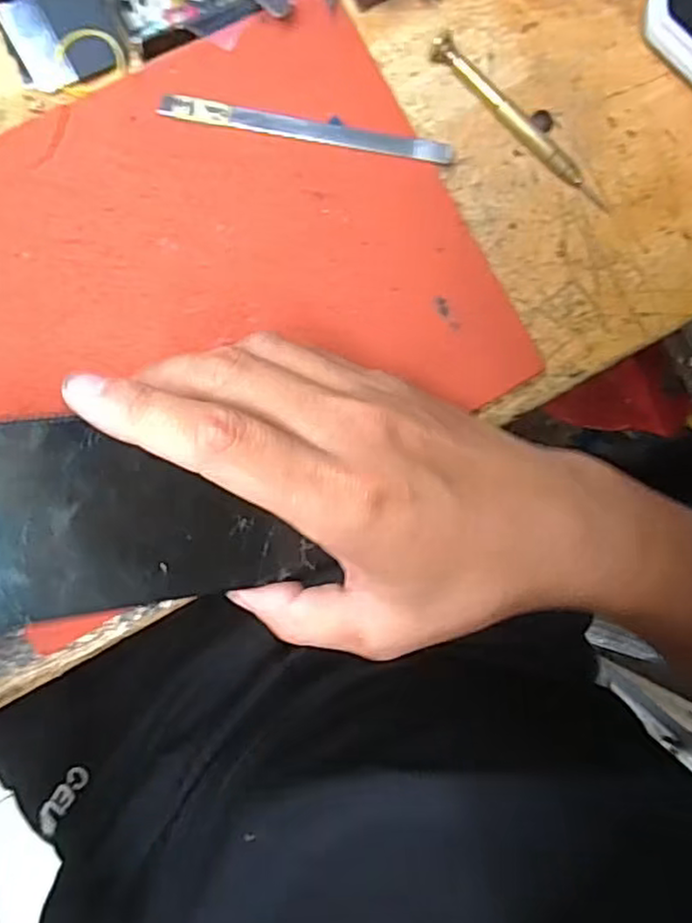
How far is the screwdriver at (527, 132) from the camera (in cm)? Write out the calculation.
Opposite edges: (431, 43), (604, 204)
Actual span across the view ≈ 11.0 cm
Apparent span = √((604 − 431)² + (204 − 43)²) = 236 px
Focal length ≈ 670 px
Depth = focal length × actual span ÷ apparent span = 670 × 11.0 ÷ 236 = 31.2 cm
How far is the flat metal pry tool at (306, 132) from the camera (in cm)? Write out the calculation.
Opposite edges: (159, 102), (453, 155)
Actual span across the view ≈ 13.3 cm
Apparent span = √((453 − 159)² + (155 − 102)²) = 299 px
Depth = focal length × actual span ÷ apparent span = 670 × 13.3 ÷ 299 = 29.8 cm
